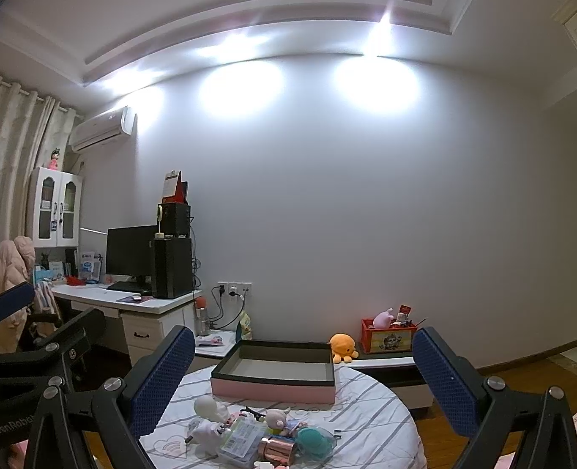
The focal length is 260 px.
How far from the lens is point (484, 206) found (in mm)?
1528

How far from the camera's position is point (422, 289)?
156.5 cm

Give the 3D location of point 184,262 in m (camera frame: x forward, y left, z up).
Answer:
(1.598, 0.676, -0.175)

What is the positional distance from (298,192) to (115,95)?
2.24m

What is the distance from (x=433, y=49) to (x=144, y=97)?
2.56 m

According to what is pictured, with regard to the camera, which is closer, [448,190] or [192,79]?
[448,190]

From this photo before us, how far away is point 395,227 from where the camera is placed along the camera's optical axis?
63.38 inches

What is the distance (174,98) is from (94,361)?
244.4cm

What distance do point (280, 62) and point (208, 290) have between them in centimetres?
185.3

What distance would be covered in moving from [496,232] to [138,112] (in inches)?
126.20

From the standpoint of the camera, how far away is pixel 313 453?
30.4cm

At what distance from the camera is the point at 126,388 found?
6.3cm

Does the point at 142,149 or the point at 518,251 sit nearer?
the point at 518,251

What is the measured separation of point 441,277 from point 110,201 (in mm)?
2739

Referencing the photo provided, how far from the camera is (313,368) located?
653 millimetres

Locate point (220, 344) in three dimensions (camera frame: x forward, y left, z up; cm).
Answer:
(143.3, 41.7, -65.0)

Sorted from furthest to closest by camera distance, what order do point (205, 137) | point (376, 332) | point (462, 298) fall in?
point (205, 137) → point (462, 298) → point (376, 332)

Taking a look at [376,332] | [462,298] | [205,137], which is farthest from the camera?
[205,137]

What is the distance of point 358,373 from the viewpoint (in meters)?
0.61

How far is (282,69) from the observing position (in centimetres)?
178.2

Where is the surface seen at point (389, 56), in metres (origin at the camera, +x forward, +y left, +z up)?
(1.682, -0.806, 1.504)

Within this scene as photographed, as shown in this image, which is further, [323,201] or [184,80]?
[184,80]

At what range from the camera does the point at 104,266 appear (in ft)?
6.13
